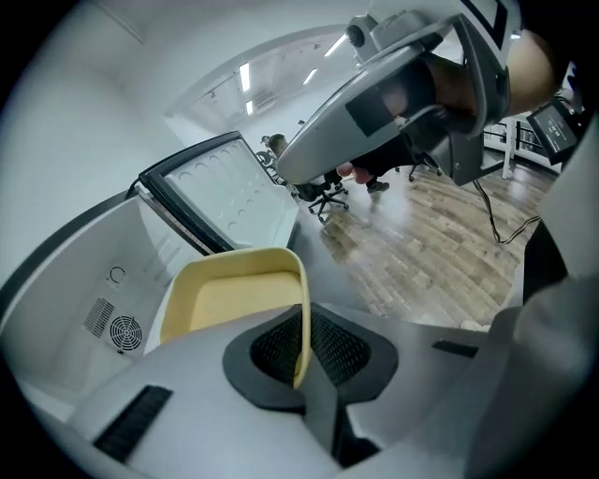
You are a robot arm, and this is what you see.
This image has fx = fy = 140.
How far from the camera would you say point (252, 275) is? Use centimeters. roughly 15.5 cm
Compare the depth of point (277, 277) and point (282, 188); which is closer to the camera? point (277, 277)
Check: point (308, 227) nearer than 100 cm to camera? yep
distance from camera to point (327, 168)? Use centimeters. roughly 8.1 cm
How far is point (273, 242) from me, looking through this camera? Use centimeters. roughly 51.3 cm
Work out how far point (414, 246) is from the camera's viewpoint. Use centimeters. roughly 102.0 cm
